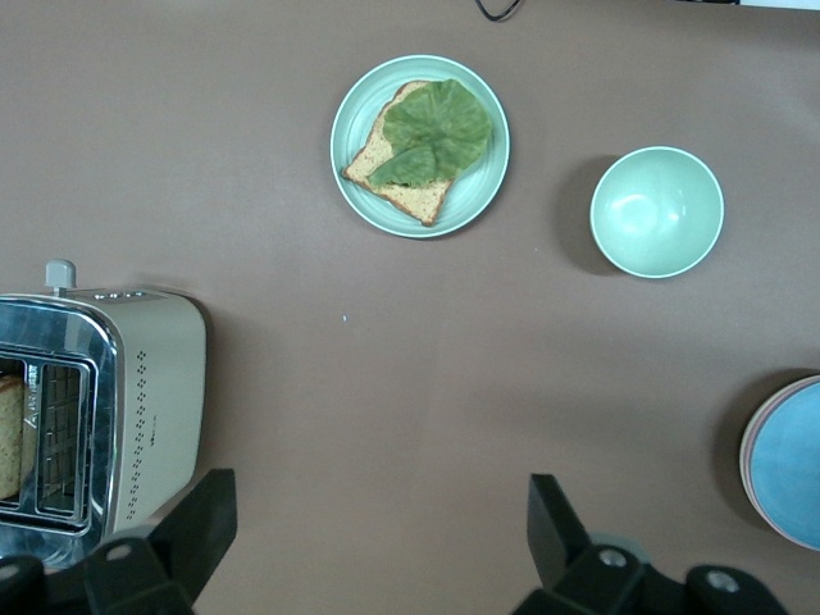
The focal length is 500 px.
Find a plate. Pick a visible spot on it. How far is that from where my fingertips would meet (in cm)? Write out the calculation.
Where the fingertips would meet: pixel (382, 500), depth ≈ 16.4 cm
Plate: pixel (477, 185), depth ≈ 56.3 cm
Forward = object depth - fingertip depth = 56.3 - 16.4 = 39.9 cm
Right of the fingertips ≈ 8.2 cm
Down from the fingertips ≈ -20.7 cm
Total distance = √(forward² + right² + down²) = √(39.9² + 8.2² + (-20.7)²) = 45.7 cm
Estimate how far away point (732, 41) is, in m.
0.542
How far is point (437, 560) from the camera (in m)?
0.608
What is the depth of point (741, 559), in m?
0.582
